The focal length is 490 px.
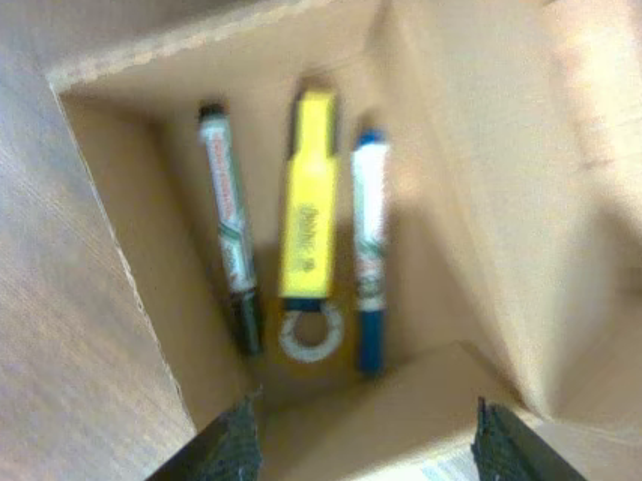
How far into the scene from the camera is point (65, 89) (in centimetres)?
19.0

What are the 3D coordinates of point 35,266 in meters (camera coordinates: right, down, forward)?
(-0.161, 0.015, 0.293)

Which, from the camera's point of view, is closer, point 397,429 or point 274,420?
point 397,429

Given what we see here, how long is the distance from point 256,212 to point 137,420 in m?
0.145

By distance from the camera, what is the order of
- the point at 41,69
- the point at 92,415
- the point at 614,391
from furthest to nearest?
the point at 92,415
the point at 41,69
the point at 614,391

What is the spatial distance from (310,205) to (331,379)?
0.111 metres

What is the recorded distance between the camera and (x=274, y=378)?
30.0 centimetres

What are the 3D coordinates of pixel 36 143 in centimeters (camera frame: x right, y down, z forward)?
(-15.5, -5.3, 28.5)

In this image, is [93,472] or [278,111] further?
[93,472]

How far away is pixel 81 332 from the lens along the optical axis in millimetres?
298

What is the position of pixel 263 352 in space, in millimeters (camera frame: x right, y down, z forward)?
(-33, 67, 297)

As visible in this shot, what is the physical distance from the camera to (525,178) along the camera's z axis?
0.215 metres

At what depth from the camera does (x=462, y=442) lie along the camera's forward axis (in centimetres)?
20.5

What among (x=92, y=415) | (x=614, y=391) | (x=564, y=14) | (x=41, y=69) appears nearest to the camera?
(x=614, y=391)

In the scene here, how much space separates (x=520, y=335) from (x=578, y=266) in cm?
6.0

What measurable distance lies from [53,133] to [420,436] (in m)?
0.252

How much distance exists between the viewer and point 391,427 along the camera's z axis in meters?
0.232

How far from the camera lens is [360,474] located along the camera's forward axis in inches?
8.12

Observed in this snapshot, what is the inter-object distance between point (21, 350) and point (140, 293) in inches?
5.96

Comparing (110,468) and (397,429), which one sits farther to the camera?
(110,468)

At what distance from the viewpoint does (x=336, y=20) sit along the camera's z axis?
21.6cm

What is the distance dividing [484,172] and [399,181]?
0.302 feet

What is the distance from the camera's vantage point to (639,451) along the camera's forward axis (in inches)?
12.11
